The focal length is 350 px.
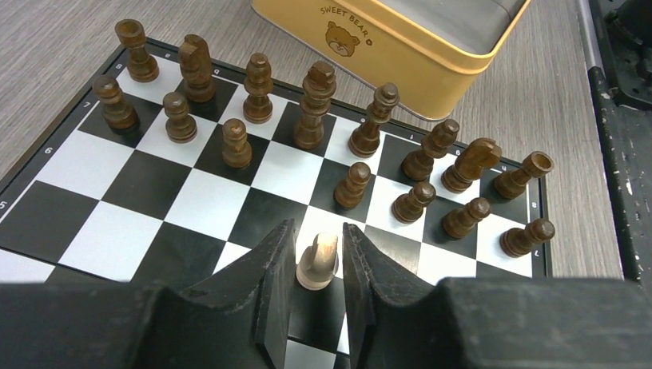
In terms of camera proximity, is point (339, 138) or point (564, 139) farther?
point (564, 139)

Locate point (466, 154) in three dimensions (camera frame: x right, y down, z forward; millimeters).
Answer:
(74, -16, 183)

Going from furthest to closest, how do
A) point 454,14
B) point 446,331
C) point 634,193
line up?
point 454,14 → point 634,193 → point 446,331

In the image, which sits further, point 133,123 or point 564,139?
point 564,139

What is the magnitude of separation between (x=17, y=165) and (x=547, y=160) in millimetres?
269

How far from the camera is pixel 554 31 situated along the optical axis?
0.339m

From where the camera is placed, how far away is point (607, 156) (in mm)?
270

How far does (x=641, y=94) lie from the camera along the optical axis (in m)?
0.298

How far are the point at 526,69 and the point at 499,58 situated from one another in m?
0.026

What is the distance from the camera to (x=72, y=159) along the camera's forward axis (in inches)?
6.68

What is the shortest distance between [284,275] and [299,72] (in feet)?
0.598

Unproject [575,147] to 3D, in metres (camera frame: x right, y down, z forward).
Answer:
(0.193, -0.029, 0.265)

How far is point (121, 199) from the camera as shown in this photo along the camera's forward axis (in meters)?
0.165

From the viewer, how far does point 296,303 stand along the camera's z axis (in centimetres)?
15.7

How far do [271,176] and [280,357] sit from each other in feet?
0.358

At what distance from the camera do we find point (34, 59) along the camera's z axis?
0.212 meters

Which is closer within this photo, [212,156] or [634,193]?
[212,156]

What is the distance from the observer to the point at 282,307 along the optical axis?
9.3cm

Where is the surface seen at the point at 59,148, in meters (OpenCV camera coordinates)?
(-0.134, -0.018, 0.171)

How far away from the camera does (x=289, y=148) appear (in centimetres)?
19.6

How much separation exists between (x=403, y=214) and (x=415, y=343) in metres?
0.143

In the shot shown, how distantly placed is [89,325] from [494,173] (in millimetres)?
226

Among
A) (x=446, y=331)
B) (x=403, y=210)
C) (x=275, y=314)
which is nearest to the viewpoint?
(x=446, y=331)
